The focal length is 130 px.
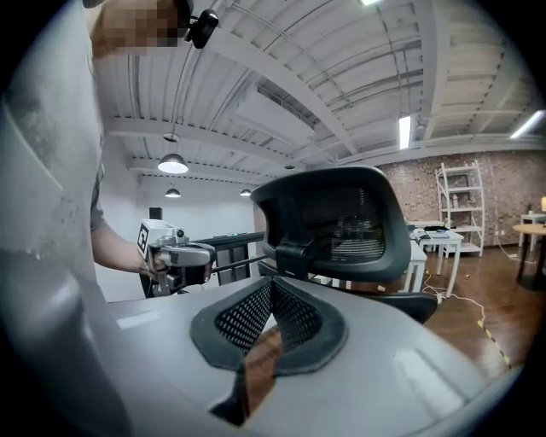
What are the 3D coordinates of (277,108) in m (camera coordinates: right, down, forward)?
(0.055, -1.622, 1.644)

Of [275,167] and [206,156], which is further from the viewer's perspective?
[275,167]

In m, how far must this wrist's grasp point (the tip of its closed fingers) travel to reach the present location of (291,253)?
0.118

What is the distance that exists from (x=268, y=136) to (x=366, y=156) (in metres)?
2.797

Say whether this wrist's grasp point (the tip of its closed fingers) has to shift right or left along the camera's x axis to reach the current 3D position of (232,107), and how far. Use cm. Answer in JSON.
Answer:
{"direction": "left", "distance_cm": 71.8}

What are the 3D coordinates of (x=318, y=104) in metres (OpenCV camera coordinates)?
(0.737, -1.827, 1.684)

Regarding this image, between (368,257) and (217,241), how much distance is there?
0.991 m

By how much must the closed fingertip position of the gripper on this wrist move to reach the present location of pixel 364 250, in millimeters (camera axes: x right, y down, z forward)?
(159, 7, 80)

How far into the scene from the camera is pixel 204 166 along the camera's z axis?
13.261 feet

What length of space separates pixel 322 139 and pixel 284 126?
143.5 centimetres

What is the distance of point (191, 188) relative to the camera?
16.969 feet

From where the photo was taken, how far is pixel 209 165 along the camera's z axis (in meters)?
4.147

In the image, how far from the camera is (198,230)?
5.404m

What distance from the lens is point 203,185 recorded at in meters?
5.539

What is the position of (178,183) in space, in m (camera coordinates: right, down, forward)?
(-4.160, -1.350, 4.796)

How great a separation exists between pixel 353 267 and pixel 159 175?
6530mm

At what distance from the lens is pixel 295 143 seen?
2969 millimetres

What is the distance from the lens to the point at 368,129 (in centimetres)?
232.7

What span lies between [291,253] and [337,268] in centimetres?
8.5

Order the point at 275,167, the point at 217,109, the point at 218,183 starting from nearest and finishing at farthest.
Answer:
the point at 217,109 < the point at 275,167 < the point at 218,183

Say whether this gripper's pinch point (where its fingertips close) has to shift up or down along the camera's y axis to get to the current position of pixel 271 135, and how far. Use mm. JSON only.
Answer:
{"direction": "up", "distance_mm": 1670}

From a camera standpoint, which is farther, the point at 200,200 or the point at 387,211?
the point at 200,200

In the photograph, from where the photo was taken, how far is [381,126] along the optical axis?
2130 mm

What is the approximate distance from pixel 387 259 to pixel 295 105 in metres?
2.618

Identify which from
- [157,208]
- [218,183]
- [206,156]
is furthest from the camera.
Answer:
[218,183]

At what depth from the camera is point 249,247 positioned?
7.132m

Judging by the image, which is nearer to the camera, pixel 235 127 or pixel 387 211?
pixel 387 211
